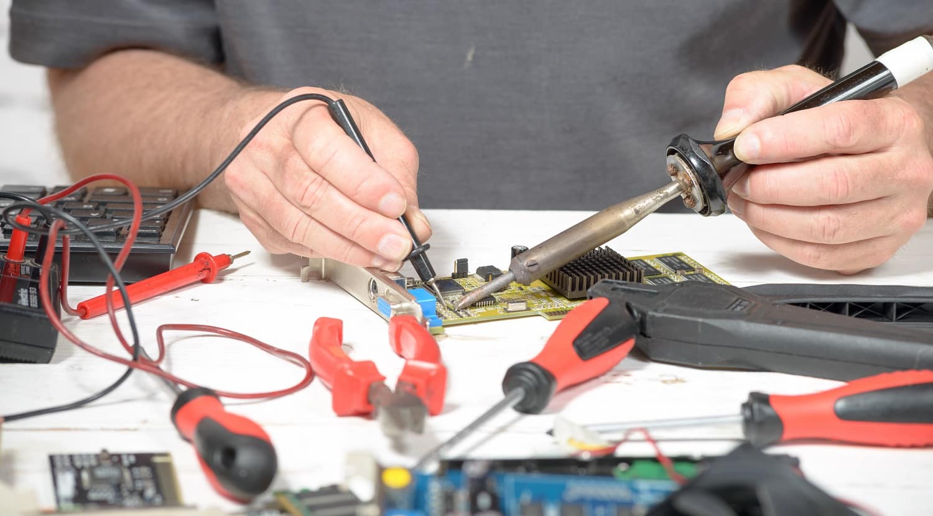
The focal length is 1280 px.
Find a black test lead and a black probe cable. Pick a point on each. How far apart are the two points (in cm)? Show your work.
Black test lead: at (417, 244), depth ≈ 69.3 cm
Black probe cable: at (214, 171), depth ≈ 70.8 cm
Gap across the image ≈ 11.9 cm
Depth gap = 70.8 - 69.3 = 1.5 cm
Total distance = sqrt(gap across the image^2 + depth gap^2) = sqrt(11.9^2 + 1.5^2) = 12.0 cm
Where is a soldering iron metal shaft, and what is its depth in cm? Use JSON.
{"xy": [576, 240], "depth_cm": 69.4}
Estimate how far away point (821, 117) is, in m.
0.70
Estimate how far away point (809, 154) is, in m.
0.71
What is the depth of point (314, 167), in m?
0.69
